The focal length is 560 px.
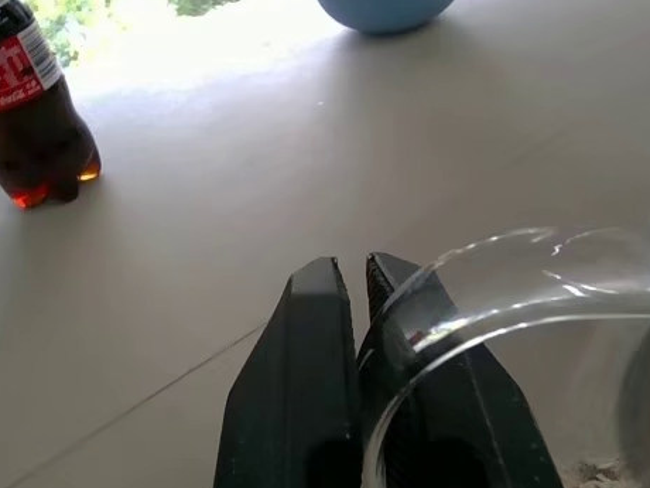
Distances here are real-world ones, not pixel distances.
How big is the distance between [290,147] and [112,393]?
6.92 inches

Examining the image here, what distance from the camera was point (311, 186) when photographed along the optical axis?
289 millimetres

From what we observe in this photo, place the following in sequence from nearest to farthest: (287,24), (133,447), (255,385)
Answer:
(255,385), (133,447), (287,24)

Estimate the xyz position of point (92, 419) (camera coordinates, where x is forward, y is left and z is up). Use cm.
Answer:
(19.4, 8.2, -6.2)

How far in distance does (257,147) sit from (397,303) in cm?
26.7

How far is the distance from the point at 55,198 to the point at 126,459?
0.194m

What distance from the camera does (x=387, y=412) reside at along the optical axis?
0.069m

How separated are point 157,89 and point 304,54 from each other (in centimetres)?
11.4

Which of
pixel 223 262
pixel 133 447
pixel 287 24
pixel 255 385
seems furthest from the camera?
pixel 287 24

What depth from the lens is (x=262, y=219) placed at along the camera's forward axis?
0.273 metres

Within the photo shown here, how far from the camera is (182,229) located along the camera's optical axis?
278 mm

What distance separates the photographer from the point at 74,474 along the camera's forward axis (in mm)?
179

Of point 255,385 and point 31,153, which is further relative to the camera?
point 31,153

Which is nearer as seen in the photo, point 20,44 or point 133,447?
point 133,447

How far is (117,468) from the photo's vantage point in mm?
178

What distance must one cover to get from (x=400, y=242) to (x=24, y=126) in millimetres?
205

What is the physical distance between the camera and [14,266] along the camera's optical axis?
0.894ft

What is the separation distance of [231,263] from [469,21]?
27.7 cm

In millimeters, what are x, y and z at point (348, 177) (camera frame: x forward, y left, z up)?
(288, -12, 34)

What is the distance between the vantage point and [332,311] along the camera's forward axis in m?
0.074

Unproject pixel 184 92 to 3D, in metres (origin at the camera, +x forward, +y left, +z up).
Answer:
(0.405, 0.103, 0.111)

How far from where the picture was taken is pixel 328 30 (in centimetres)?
44.3

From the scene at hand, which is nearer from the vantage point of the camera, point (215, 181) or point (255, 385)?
point (255, 385)
